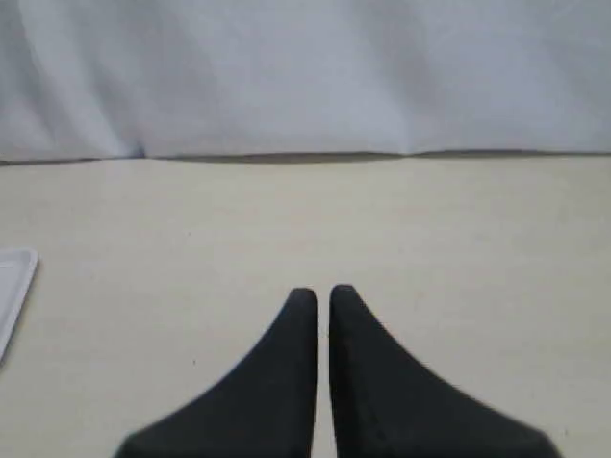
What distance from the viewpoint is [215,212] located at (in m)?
0.585

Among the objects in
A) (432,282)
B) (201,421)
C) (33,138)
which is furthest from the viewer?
(33,138)

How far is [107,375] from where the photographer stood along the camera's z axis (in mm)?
381

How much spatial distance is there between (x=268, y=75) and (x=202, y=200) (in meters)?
0.189

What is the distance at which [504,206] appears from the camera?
0.571m

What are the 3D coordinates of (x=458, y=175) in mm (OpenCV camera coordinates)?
(207, -72, 641)

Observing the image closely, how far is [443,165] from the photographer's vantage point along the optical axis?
2.188 ft

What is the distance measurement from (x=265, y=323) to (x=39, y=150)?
19.65 inches

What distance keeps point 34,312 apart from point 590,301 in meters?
0.505

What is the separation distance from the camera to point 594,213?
551 millimetres

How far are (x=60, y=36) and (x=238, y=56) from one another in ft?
0.762

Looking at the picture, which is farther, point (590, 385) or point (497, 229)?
point (497, 229)

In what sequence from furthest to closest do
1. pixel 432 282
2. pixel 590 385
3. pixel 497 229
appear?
pixel 497 229
pixel 432 282
pixel 590 385

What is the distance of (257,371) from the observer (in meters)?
0.078

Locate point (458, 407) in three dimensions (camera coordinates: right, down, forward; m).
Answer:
(0.020, 0.024, 0.065)

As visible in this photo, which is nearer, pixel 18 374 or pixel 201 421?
pixel 201 421

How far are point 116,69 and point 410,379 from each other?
668 millimetres

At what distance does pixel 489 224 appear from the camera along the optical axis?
538 mm

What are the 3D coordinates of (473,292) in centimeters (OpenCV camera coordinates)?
(15.7, 5.8, 44.6)

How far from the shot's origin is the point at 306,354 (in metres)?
0.084

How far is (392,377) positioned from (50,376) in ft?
1.267

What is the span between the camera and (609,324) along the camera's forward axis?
40.5 centimetres

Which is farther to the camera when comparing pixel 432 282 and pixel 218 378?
pixel 432 282
